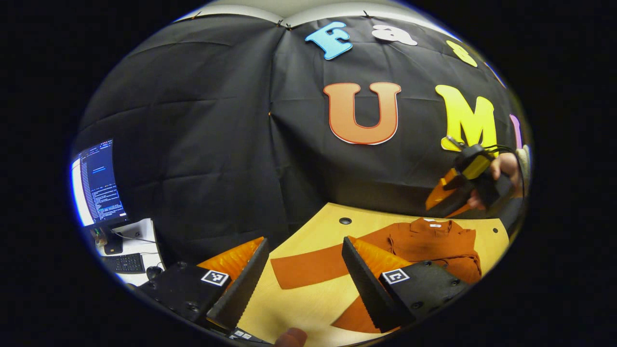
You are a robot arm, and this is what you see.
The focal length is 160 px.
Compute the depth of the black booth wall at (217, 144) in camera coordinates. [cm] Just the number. 54.4
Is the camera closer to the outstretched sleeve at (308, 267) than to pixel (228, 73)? yes
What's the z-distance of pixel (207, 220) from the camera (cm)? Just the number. 56.9
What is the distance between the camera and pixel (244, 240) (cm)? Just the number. 68.0
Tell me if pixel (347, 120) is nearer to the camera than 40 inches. yes
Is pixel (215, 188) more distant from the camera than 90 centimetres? no
